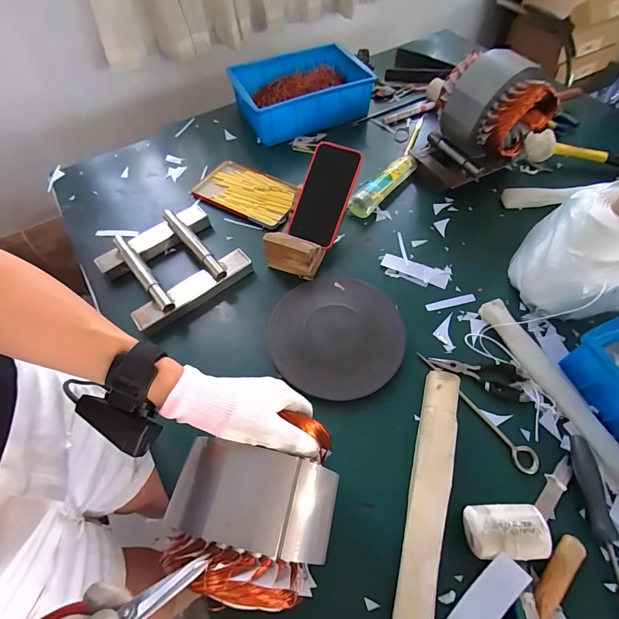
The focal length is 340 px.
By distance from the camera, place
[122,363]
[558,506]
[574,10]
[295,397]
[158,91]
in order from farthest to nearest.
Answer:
[574,10]
[158,91]
[558,506]
[295,397]
[122,363]

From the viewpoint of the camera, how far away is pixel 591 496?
1.231ft

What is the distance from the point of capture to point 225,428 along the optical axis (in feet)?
0.931

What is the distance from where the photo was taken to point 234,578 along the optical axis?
0.253 metres

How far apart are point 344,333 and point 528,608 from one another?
13.27 inches

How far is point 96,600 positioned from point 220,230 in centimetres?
52.2

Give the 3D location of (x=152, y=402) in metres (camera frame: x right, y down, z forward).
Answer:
(-0.139, 0.082, 0.301)

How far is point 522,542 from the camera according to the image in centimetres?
33.0

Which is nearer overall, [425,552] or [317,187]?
[425,552]

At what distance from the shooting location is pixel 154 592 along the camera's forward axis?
0.809 feet

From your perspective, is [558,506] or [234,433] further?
[558,506]

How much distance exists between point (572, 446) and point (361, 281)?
0.341 metres

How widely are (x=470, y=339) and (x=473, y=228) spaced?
0.765 ft

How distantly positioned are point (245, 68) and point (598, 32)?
1.615m

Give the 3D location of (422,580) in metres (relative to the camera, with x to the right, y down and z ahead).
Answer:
(0.110, 0.264, 0.331)

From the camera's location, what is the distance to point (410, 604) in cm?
32.3

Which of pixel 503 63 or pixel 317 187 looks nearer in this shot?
pixel 503 63

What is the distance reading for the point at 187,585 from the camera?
0.827 ft

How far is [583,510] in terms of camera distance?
38.1cm

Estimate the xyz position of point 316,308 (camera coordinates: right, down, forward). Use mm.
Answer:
(10, -1, 517)

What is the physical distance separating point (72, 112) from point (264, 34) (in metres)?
0.674

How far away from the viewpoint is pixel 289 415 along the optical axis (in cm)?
32.1

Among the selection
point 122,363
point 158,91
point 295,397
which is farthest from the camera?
point 158,91
